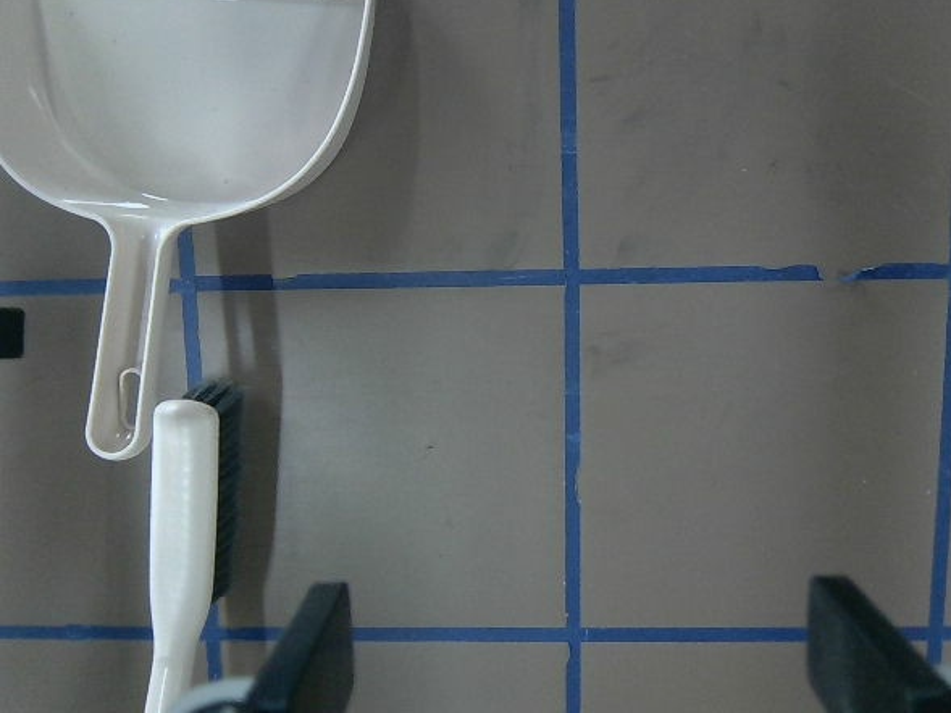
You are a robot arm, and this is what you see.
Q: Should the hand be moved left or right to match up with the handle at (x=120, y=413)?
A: left
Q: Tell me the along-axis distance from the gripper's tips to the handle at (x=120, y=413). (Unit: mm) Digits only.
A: 255
